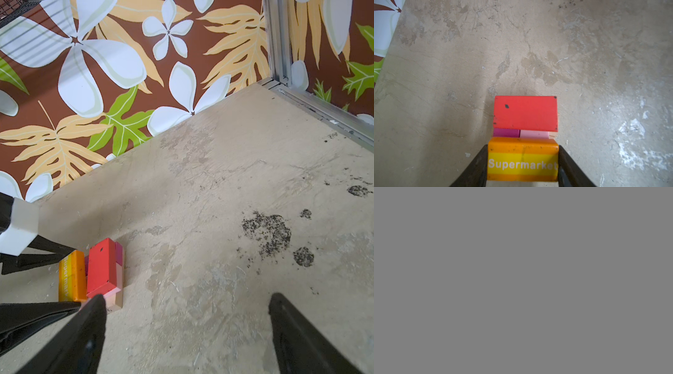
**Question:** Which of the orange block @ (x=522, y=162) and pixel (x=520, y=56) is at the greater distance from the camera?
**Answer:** pixel (x=520, y=56)

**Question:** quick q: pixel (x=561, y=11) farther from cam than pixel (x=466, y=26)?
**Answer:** no

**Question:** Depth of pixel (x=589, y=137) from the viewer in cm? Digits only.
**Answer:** 12.2

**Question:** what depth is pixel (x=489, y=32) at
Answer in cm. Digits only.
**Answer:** 17.7

